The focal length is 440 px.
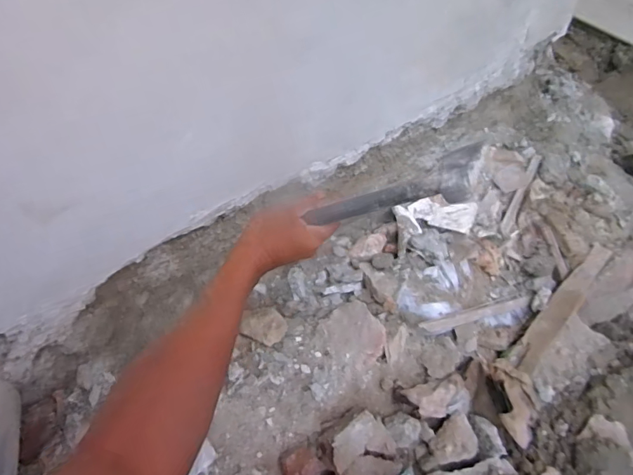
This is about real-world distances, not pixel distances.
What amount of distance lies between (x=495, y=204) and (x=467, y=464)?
467 mm

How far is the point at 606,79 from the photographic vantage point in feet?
3.574

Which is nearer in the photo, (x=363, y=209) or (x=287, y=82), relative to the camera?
(x=363, y=209)

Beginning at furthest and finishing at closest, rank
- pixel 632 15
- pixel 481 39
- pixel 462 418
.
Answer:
pixel 632 15 > pixel 481 39 > pixel 462 418

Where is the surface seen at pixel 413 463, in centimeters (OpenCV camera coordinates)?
(14.3, 33.2, 65.0)

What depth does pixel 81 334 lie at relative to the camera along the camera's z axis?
2.044 ft

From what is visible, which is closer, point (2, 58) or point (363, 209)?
point (2, 58)

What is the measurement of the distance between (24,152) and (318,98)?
346 mm

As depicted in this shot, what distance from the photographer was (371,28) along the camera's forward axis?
1.834ft

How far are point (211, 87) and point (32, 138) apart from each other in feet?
0.596

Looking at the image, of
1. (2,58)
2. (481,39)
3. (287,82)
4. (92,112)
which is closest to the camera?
(2,58)

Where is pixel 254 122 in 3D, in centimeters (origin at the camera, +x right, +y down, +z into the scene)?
(-7.8, -14.4, 55.3)

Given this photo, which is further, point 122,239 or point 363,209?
point 122,239

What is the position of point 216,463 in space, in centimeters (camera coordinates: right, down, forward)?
(-14.1, 31.8, 62.1)

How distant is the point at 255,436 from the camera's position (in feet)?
2.093

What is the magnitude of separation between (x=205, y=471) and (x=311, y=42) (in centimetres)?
58.1

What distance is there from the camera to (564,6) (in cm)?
81.1

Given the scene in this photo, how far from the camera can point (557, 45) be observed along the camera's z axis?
3.701 feet

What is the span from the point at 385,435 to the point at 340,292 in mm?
240

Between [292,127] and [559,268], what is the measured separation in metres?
0.545

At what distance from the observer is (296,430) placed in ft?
2.127

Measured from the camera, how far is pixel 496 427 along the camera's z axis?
2.115ft

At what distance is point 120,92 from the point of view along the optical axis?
1.407 feet
